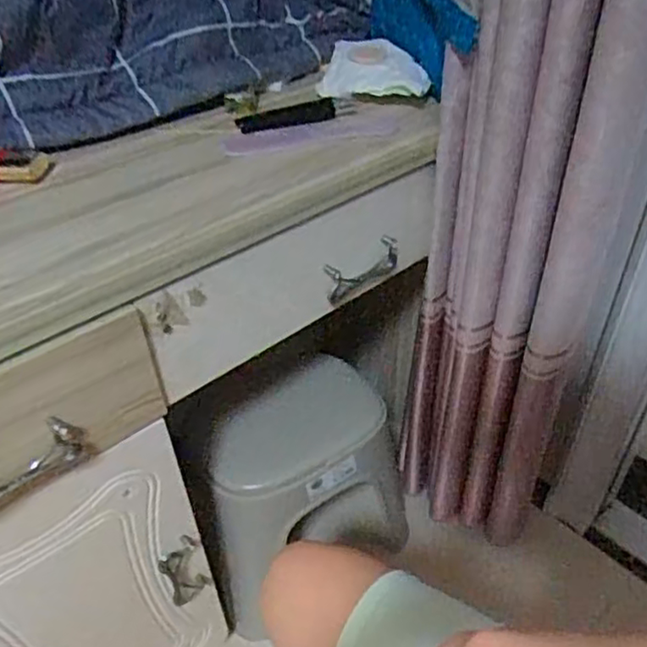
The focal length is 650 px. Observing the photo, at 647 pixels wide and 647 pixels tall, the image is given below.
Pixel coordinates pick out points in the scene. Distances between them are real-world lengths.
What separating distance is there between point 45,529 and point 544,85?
25.76 inches

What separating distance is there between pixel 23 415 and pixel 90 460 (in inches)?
3.49

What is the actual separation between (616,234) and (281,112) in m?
0.42

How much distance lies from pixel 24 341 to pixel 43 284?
5.7 centimetres

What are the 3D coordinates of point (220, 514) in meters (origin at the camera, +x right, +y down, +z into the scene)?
(-0.139, 0.266, 0.899)

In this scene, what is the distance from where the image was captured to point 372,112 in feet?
2.58

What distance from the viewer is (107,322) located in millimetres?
592

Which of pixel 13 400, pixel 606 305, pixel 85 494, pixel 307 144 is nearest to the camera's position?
pixel 13 400

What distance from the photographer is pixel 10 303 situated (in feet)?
1.88

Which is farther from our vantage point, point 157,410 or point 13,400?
point 157,410

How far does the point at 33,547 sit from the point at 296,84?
605 mm

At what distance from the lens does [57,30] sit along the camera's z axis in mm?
718

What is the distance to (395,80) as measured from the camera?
792mm

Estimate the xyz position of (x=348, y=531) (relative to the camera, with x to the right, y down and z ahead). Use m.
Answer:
(0.047, 0.377, 1.148)

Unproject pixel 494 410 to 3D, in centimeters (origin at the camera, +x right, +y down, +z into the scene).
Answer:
(25.5, 13.0, 93.4)

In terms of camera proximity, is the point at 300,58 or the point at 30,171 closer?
the point at 30,171

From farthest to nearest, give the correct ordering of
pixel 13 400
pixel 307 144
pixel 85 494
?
1. pixel 307 144
2. pixel 85 494
3. pixel 13 400

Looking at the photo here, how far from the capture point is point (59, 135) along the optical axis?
743 mm

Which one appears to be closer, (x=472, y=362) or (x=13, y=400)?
(x=13, y=400)

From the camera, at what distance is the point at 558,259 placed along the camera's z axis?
774 millimetres

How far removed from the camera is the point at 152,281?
61.8 cm

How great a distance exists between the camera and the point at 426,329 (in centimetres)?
91.1
